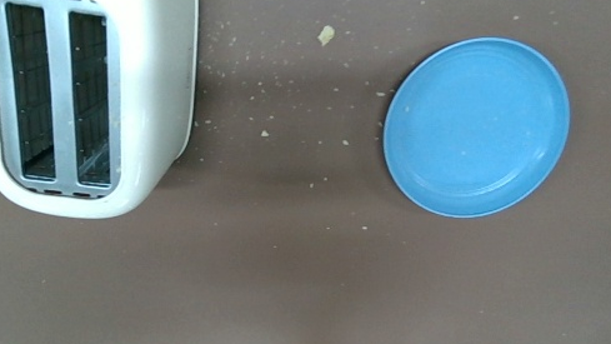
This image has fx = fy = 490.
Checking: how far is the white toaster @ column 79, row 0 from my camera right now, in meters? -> 0.323 meters
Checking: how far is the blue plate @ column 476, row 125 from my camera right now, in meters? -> 0.529 meters
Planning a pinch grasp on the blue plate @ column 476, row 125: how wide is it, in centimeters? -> 19.7 centimeters
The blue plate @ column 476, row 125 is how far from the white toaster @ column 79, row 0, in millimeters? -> 399 millimeters
